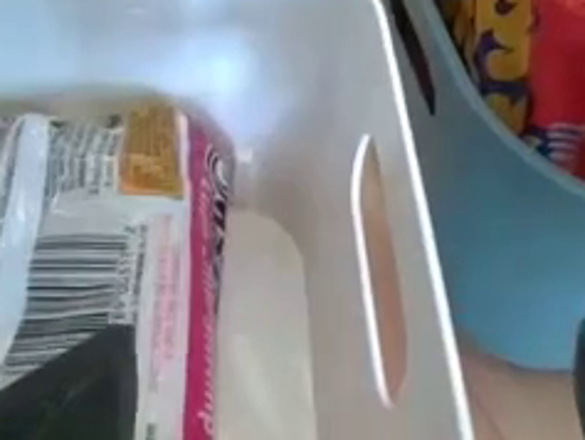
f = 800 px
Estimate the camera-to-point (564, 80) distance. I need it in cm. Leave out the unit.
16.7
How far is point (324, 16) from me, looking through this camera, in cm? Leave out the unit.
18.7
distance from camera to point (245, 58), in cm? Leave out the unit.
20.1
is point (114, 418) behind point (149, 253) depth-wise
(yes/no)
no
